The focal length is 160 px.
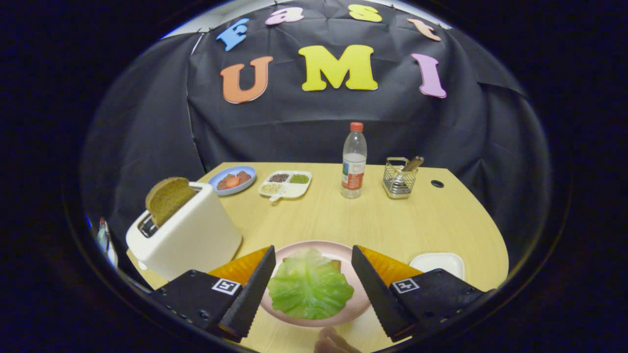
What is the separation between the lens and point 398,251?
26.7 cm

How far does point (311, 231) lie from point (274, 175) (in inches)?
12.16

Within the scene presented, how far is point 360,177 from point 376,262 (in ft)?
1.101

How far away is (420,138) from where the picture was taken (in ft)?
2.256

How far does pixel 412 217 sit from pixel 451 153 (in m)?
0.686

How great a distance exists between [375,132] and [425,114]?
0.317m

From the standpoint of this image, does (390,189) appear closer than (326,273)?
No

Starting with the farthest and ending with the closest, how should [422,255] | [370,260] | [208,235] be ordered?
1. [422,255]
2. [208,235]
3. [370,260]

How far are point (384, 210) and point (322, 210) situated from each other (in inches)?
6.76

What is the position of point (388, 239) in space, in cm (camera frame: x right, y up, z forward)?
(15.7, -15.1, 30.5)

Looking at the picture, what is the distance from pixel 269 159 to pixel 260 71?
0.567m

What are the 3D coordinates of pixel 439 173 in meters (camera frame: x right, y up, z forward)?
(0.561, 0.037, 0.571)

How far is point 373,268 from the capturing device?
0.096 m

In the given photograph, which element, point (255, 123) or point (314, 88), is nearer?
point (314, 88)

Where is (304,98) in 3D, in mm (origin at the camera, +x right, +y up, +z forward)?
(-68, 448, 661)

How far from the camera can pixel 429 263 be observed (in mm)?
213

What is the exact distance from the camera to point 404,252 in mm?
263

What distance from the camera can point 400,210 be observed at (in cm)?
38.9

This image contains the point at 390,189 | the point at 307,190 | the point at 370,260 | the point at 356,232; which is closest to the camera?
the point at 370,260

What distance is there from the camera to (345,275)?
226 millimetres

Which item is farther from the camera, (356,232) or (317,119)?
(317,119)

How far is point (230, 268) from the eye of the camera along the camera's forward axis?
0.087 meters

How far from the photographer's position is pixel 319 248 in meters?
0.279
